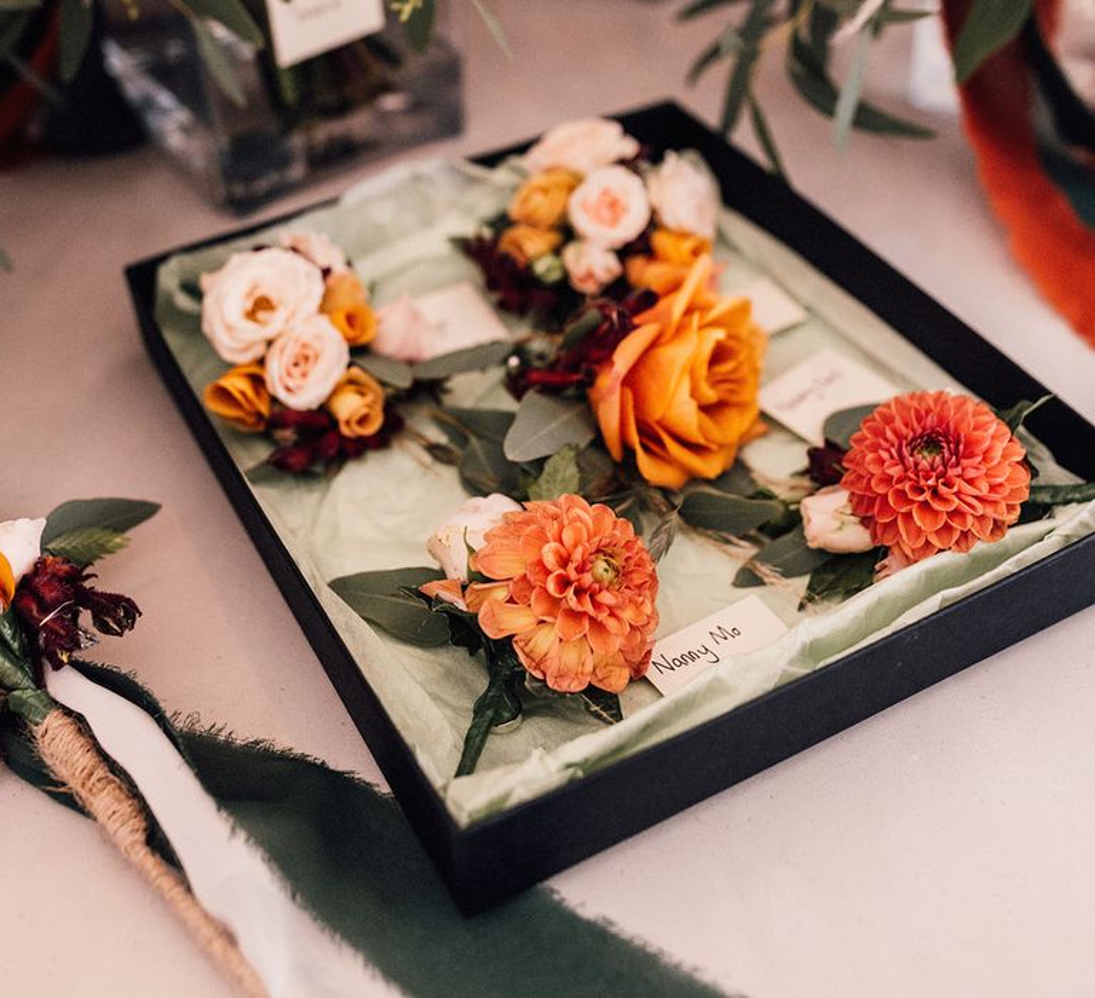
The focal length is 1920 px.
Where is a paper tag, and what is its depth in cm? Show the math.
Location: (712, 643)
Edges: (646, 676), (773, 613)
Size in pixels = √((773 − 646)² + (676 − 613)²) = 142 px
Physical size ≈ 4.7 cm
Distance from the camera = focal length × physical size ÷ size in pixels = 1920 × 4.7 ÷ 142 = 63.5 cm
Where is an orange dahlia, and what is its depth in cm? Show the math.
Location: (569, 593)
Edges: (506, 513), (633, 677)
Size in pixels = √((633 − 506)² + (677 − 513)²) = 207 px
Physical size ≈ 6.3 cm
Distance from the camera = focal length × physical size ÷ size in pixels = 1920 × 6.3 ÷ 207 = 58.4 cm
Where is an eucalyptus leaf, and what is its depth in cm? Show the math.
Location: (829, 96)
Edges: (787, 60), (930, 137)
Size in pixels = √((930 − 787)² + (137 − 60)²) = 162 px
Physical size ≈ 6.7 cm
Distance from the camera = focal length × physical size ÷ size in pixels = 1920 × 6.7 ÷ 162 = 79.4 cm
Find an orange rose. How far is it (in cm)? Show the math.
Location: (683, 385)
Edges: (649, 479), (712, 260)
Size in pixels = √((712 − 649)² + (479 − 260)²) = 228 px
Physical size ≈ 7.9 cm
Distance from the camera = focal length × physical size ÷ size in pixels = 1920 × 7.9 ÷ 228 = 66.5 cm
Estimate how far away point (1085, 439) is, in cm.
65.6
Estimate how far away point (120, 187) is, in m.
0.864
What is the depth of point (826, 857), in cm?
59.8
